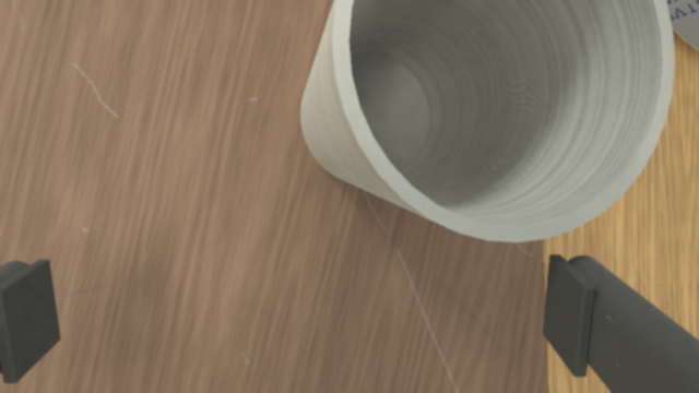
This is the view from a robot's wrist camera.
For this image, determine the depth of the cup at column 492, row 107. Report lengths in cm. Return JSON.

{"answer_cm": 16.5}

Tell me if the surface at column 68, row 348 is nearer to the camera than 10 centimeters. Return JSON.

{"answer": false}

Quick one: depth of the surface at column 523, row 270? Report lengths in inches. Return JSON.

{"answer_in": 8.6}

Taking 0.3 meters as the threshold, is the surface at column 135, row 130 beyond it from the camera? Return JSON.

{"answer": false}

